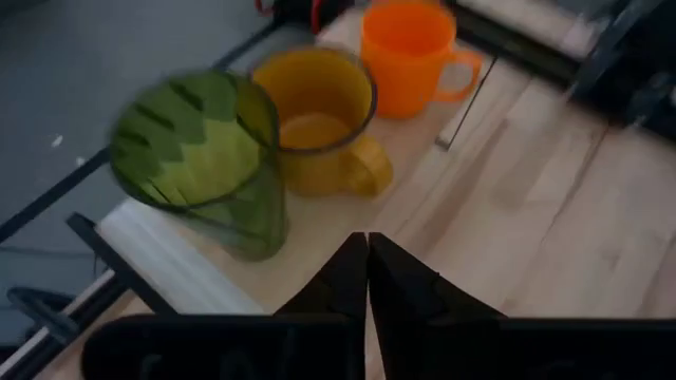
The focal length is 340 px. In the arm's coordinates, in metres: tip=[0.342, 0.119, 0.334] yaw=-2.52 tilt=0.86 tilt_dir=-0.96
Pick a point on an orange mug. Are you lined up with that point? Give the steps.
Orange mug: at (407, 27)
Where the gripper would land, going straight down: (346, 351)
Gap right in the image: about 0.056 m
Gap up in the image: about 0.270 m
Image right, in the arm's axes = (cos(yaw), sin(yaw)) = (cos(-2.52), sin(-2.52)) = (-0.813, -0.582)
Image up, in the arm's axes = (-sin(yaw), cos(yaw)) = (0.582, -0.813)
Move = gap right * image right + gap up * image up = 0.056 * (-0.813, -0.582) + 0.270 * (0.582, -0.813) = (0.112, -0.252) m
Target = tip + move = (0.342, 0.119) + (0.112, -0.252) = (0.454, -0.133) m
Length of the move = sqrt(0.112^2 + (-0.252)^2) = 0.276 m
Lined up (within 0.02 m)? 0.276 >= 0.02, so no
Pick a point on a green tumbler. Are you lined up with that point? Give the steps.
Green tumbler: at (195, 137)
Where the gripper would land, going straight down: (346, 351)
Gap right in the image: about -0.104 m
Gap up in the image: about 0.104 m
Image right, in the arm's axes = (cos(yaw), sin(yaw)) = (cos(-2.52), sin(-2.52)) = (-0.813, -0.582)
Image up, in the arm's axes = (-sin(yaw), cos(yaw)) = (0.582, -0.813)
Move = gap right * image right + gap up * image up = -0.104 * (-0.813, -0.582) + 0.104 * (0.582, -0.813) = (0.145, -0.024) m
Target = tip + move = (0.342, 0.119) + (0.145, -0.024) = (0.487, 0.095) m
Length of the move = sqrt(0.145^2 + (-0.024)^2) = 0.147 m
Lined up (within 0.02 m)? 0.147 >= 0.02, so no
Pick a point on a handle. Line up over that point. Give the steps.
Handle: at (370, 165)
Where the gripper would land, going straight down: (346, 351)
Gap right in the image: about 0.014 m
Gap up in the image: about 0.112 m
Image right, in the arm's axes = (cos(yaw), sin(yaw)) = (cos(-2.52), sin(-2.52)) = (-0.813, -0.582)
Image up, in the arm's axes = (-sin(yaw), cos(yaw)) = (0.582, -0.813)
Move = gap right * image right + gap up * image up = 0.014 * (-0.813, -0.582) + 0.112 * (0.582, -0.813) = (0.054, -0.099) m
Target = tip + move = (0.342, 0.119) + (0.054, -0.099) = (0.396, 0.020) m
Length of the move = sqrt(0.054^2 + (-0.099)^2) = 0.113 m
Lined up already (within 0.02 m)? 0.113 >= 0.02, so no
